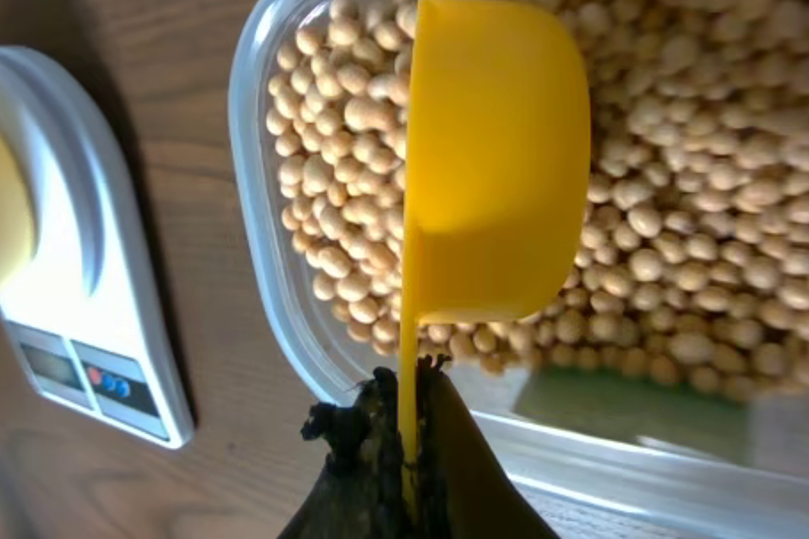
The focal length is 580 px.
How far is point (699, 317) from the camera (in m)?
0.122
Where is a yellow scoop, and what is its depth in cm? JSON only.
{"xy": [498, 127], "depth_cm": 9.8}
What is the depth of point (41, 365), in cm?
37.0
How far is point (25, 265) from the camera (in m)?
0.286
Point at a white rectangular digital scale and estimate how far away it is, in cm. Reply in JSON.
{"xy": [80, 306], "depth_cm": 30.6}
